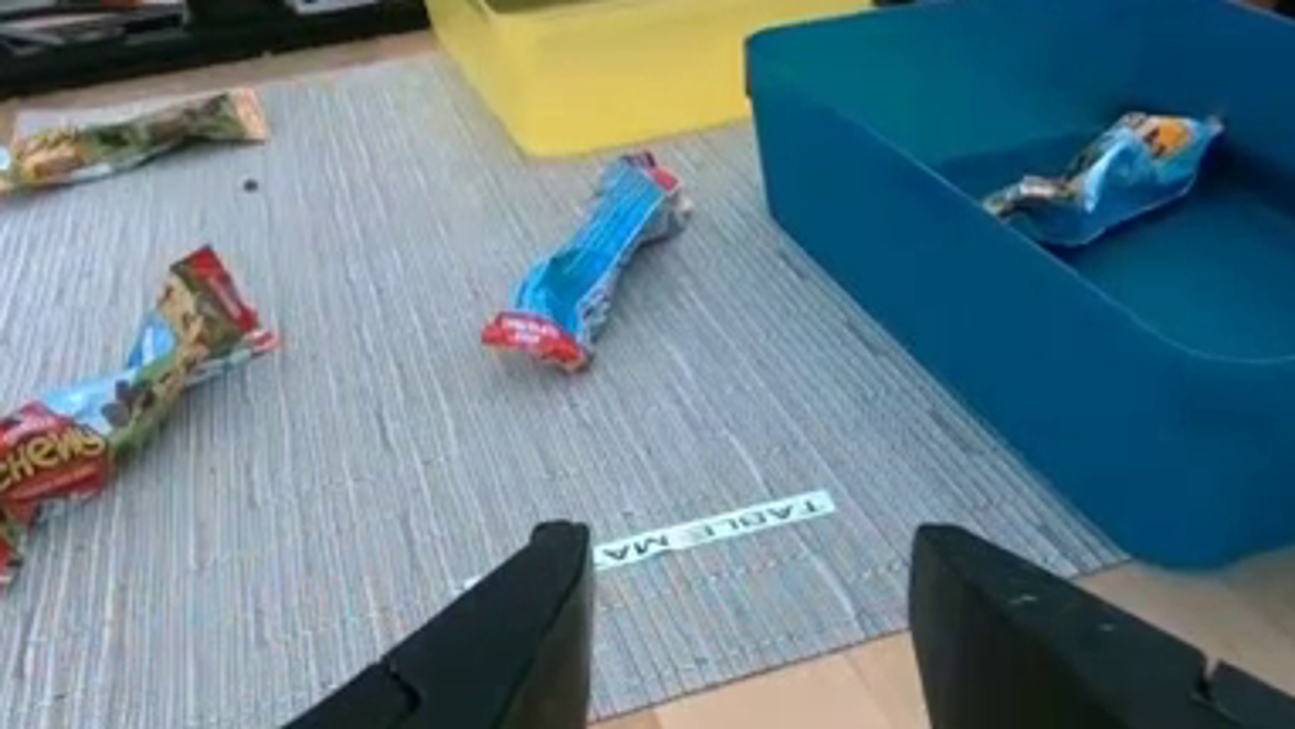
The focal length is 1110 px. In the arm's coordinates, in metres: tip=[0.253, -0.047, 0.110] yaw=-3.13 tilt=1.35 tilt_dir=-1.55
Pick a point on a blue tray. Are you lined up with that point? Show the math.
Blue tray: at (1228, 367)
Going straight down, the gripper lands: below the image
Gap right in the image ≈ 0.105 m
Gap up in the image ≈ 0.111 m
Image right, in the arm's axes = (cos(yaw), sin(yaw)) = (cos(-3.13), sin(-3.13)) = (-1.000, -0.012)
Image up, in the arm's axes = (-sin(yaw), cos(yaw)) = (0.012, -1.000)
Move = gap right × image right + gap up × image up = 0.105 × (-1.000, -0.012) + 0.111 × (0.012, -1.000) = (-0.104, -0.112) m
New position = tip + move = (0.253, -0.047) + (-0.104, -0.112) = (0.149, -0.159) m
Length of the move = √((-0.104)² + (-0.112)²) = 0.153 m
Lined up (within 0.02 m)? 0.153 ≥ 0.02, so no
